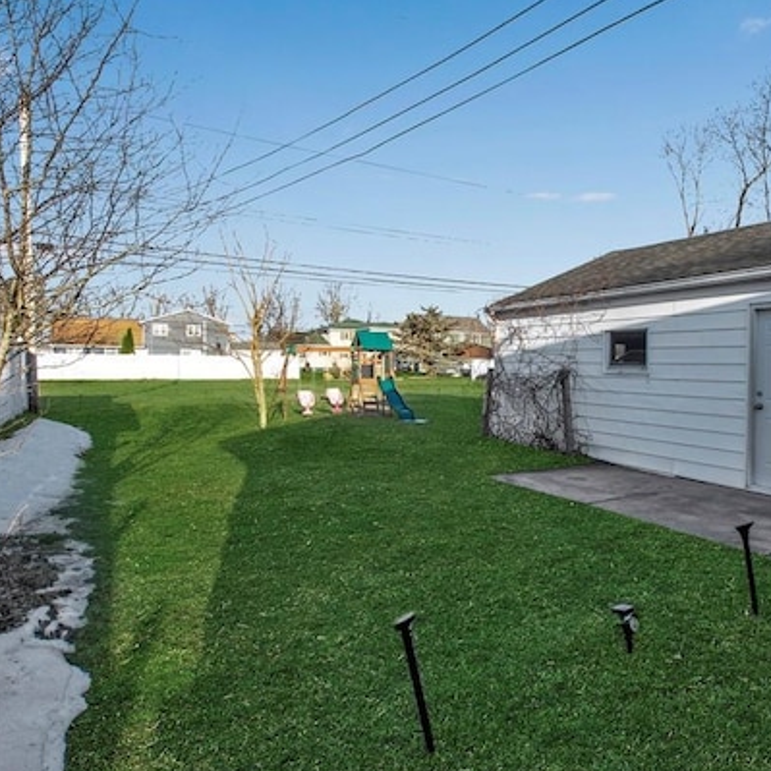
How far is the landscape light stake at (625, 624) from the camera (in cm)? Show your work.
Edges: (614, 604), (632, 652)
Real size ≈ 25.2 cm
Size in pixels = √((632 - 614)² + (652 - 604)²) = 51 px
Focal length ≈ 580 px
Depth = focal length · real size / size in pixels = 580 · 25.2 / 51 = 286.6 cm
